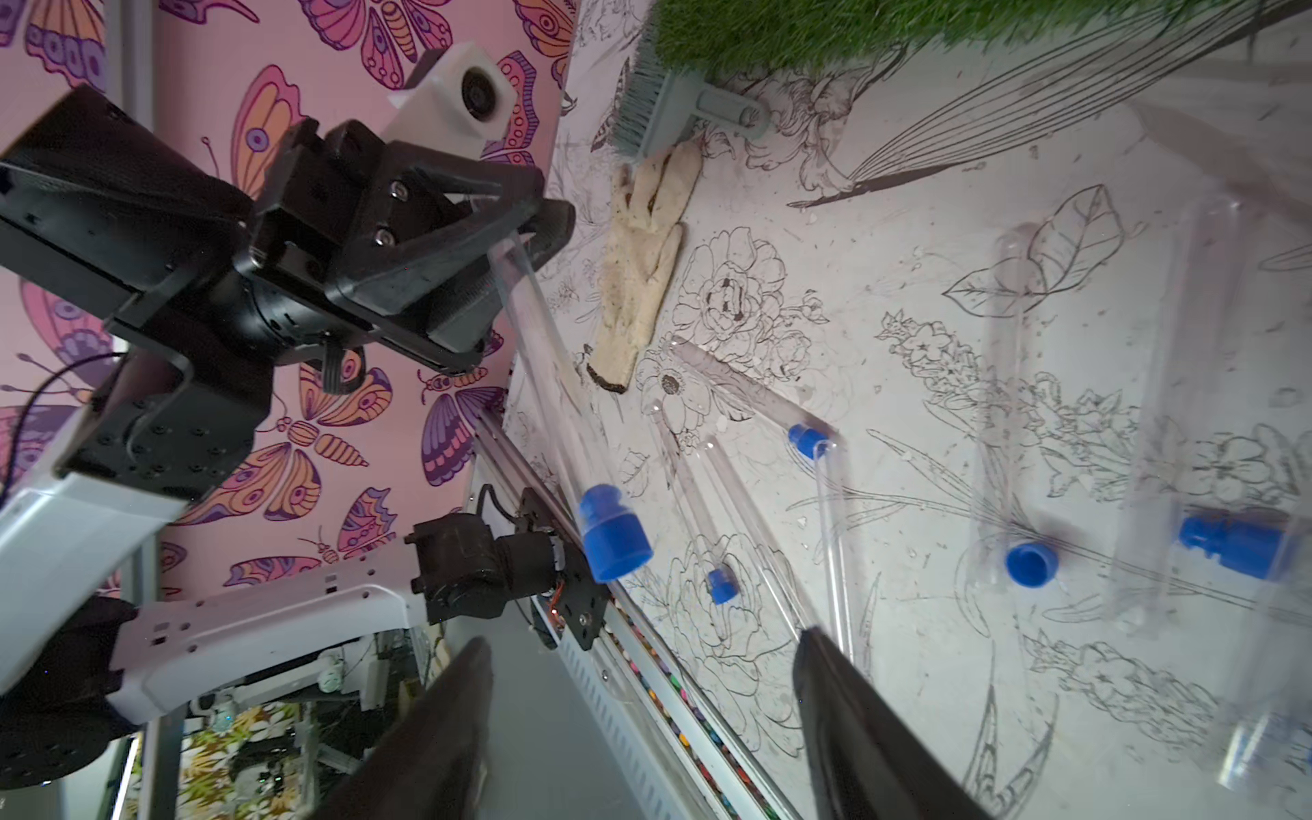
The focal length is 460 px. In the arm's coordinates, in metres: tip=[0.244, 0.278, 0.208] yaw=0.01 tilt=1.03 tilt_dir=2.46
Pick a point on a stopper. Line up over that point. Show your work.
Stopper: pixel (616, 531)
Spot straight below the gripper: (982, 551)
Error right in the image ≈ -0.019 m
Error up in the image ≈ 0.022 m
Image right, in the arm's axes = (cos(yaw), sin(yaw)) = (cos(0.01), sin(0.01)) = (1.000, 0.010)
Image up, in the arm's axes = (-sin(yaw), cos(yaw)) = (-0.010, 1.000)
Move = error right × image right + error up × image up = -0.019 × (1.000, 0.010) + 0.022 × (-0.010, 1.000) = (-0.019, 0.022) m
New position = tip + move = (0.244, 0.278) + (-0.019, 0.022) = (0.225, 0.300) m
Length of the move = √((-0.019)² + 0.022²) = 0.029 m
Lined up to begin with (within 0.02 m)? 0.029 ≥ 0.02, so no
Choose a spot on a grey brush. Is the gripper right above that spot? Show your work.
Grey brush: pixel (667, 107)
Spot straight below the gripper: (982, 551)
Error right in the image ≈ -0.203 m
Error up in the image ≈ 0.320 m
Image right, in the arm's axes = (cos(yaw), sin(yaw)) = (cos(0.01), sin(0.01)) = (1.000, 0.010)
Image up, in the arm's axes = (-sin(yaw), cos(yaw)) = (-0.010, 1.000)
Move = error right × image right + error up × image up = -0.203 × (1.000, 0.010) + 0.320 × (-0.010, 1.000) = (-0.206, 0.318) m
New position = tip + move = (0.244, 0.278) + (-0.206, 0.318) = (0.038, 0.596) m
Length of the move = √((-0.206)² + 0.318²) = 0.379 m
Lined up (within 0.02 m)? 0.379 ≥ 0.02, so no
